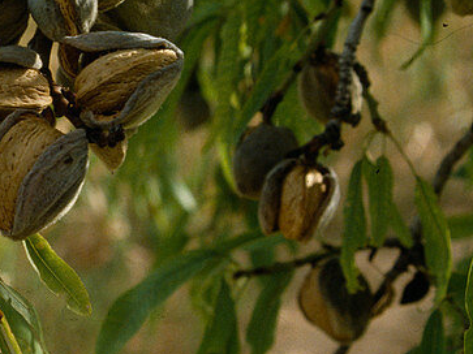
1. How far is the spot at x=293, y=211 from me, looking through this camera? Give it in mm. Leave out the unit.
623
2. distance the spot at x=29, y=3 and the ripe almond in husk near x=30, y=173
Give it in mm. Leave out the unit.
52
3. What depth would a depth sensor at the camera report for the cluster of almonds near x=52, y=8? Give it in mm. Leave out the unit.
467
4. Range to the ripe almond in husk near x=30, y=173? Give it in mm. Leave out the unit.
458
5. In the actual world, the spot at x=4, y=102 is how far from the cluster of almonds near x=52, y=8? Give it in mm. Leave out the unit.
29
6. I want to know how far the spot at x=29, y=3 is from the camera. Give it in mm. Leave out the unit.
480
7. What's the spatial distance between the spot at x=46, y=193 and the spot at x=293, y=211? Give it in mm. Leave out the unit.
189
